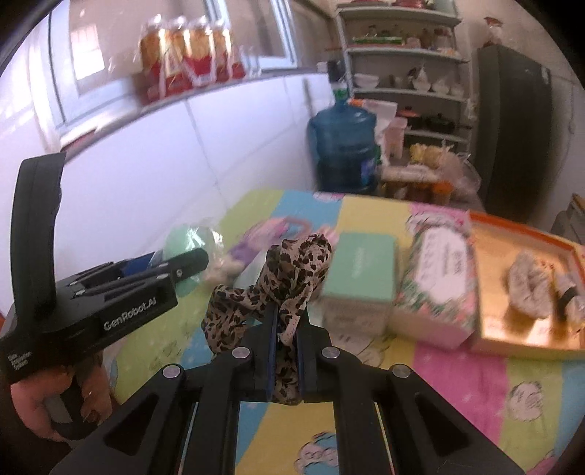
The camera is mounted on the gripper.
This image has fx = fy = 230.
- Point to the leopard-print cloth, then give the depth in centimetres.
- [293, 270], 11 cm
- Of the spot at [192, 231] and the spot at [314, 270], which one is farther from the camera? Use a full sentence.
- In terms of distance to the camera, between the spot at [314, 270] and the spot at [192, 231] the larger belongs to the spot at [192, 231].
- Which sits closer to the camera, the spot at [178, 399] or the spot at [129, 108], in this frame? Use a full sentence.
- Of the spot at [178, 399] and the spot at [129, 108], the lower depth value goes to the spot at [178, 399].
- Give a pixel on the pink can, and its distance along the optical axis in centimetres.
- I don't see a pink can.
